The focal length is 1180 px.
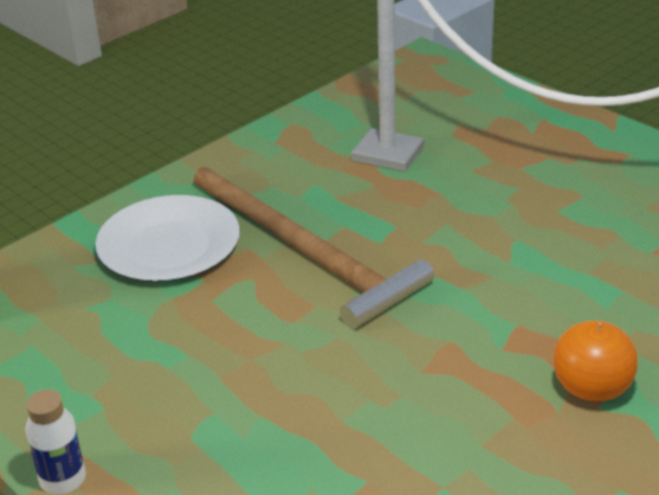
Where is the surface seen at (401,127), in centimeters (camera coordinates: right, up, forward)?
(9.2, 15.4, 151.7)

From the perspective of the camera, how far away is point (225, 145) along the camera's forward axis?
1.50 metres

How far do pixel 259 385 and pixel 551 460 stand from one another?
0.926ft

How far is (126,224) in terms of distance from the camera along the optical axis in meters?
1.35

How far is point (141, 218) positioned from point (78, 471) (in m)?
0.40

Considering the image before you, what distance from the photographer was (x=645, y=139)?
1.47m

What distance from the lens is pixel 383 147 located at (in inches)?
57.06

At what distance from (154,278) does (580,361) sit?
0.46 meters

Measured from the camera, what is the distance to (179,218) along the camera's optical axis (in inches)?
53.59

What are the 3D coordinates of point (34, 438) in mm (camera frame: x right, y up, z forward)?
(-252, -164, 997)

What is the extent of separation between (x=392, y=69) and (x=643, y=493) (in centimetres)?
59.1

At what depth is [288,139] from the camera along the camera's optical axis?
4.939ft

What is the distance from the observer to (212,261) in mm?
1277

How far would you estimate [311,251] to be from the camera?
1.28 m

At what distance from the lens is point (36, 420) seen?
0.99 metres

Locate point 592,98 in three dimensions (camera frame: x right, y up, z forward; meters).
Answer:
(0.286, 0.162, 1.302)
